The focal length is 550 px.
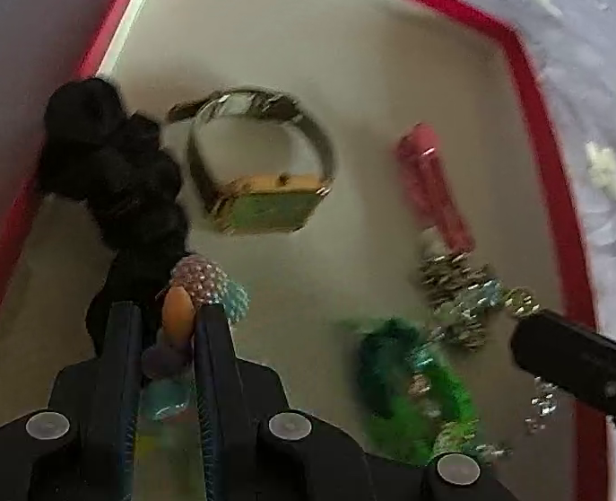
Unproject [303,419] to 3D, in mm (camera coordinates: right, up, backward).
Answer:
(0, -27, -87)

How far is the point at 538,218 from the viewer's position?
0.817ft

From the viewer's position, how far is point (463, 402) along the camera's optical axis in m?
0.18

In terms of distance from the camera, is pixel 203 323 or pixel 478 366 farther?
pixel 478 366

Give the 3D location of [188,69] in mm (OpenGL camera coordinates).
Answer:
(-47, 73, -211)

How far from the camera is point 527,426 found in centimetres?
19.8

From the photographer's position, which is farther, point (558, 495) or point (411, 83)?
point (411, 83)

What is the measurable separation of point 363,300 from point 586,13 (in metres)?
0.40

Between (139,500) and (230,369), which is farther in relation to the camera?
(139,500)

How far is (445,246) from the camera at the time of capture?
215mm

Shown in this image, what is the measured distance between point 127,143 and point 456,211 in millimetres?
139

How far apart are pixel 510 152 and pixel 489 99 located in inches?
1.42

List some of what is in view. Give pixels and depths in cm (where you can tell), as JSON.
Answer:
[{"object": "ruffled fabric scrunchie", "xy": [115, 163], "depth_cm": 13.9}, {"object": "gold square-faced watch", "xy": [263, 163]}]

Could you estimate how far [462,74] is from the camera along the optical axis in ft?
0.95

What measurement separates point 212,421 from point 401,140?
0.18 metres

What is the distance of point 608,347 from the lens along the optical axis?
0.15 meters

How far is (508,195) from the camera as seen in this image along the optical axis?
258 millimetres

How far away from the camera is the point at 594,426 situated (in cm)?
18.7
